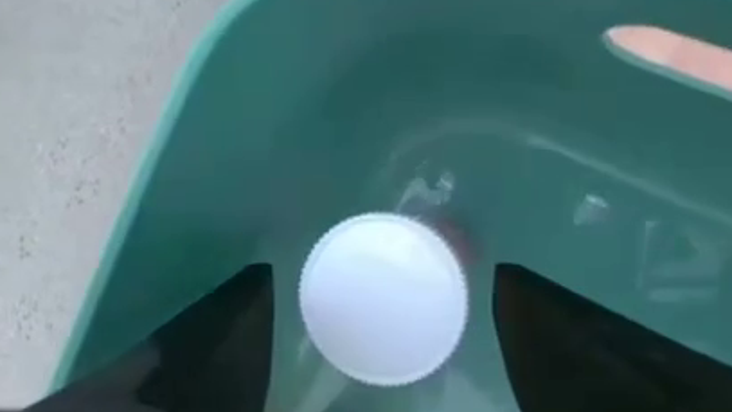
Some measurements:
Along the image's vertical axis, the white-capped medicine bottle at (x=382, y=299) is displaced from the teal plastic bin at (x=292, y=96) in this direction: down.
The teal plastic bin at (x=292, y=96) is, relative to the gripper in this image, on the left.
